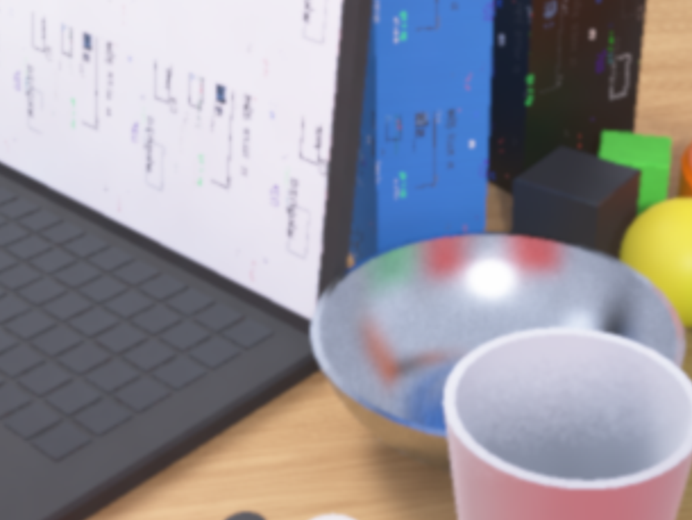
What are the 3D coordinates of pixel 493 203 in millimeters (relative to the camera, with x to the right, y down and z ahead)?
(80, -31, 668)

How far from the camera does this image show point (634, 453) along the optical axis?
15.51 inches

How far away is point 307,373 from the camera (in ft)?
1.745

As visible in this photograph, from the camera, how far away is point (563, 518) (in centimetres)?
33.7

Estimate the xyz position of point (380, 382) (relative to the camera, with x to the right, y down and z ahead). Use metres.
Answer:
(0.014, 0.050, 0.515)

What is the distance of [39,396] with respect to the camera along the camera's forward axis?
511mm

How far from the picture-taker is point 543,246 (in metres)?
0.542

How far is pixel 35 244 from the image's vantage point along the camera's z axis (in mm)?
615

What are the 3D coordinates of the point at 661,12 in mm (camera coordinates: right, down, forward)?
(243, -190, 927)

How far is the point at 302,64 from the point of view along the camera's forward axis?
503 millimetres

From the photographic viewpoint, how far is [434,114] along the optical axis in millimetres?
530

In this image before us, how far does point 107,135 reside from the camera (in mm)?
606
